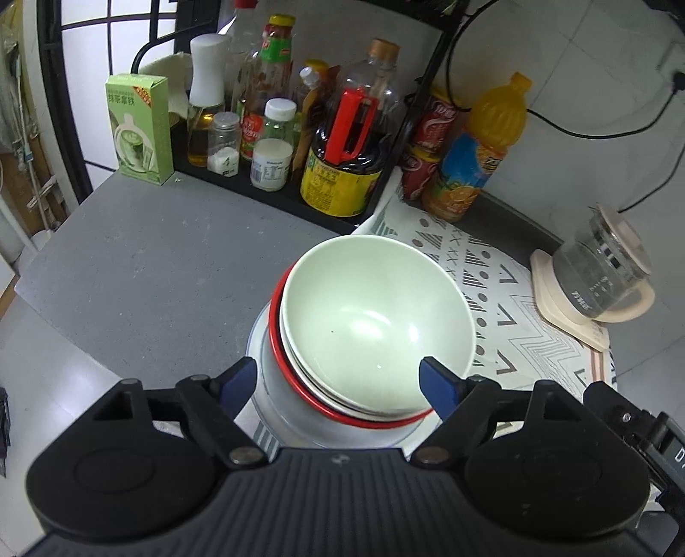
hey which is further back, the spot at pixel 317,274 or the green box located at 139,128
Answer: The green box located at 139,128 is further.
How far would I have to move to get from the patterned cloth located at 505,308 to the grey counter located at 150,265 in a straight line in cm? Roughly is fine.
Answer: I'd say 50 cm.
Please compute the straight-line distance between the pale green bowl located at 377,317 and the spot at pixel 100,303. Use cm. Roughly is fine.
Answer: Around 31 cm.
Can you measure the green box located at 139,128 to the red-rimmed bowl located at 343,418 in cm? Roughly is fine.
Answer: approx 41 cm
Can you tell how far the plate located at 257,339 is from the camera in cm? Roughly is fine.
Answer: Around 28 cm.
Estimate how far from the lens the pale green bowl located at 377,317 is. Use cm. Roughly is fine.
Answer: I'd estimate 29 cm.
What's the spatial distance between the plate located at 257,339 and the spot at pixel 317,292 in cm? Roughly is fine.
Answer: That's roughly 7 cm.
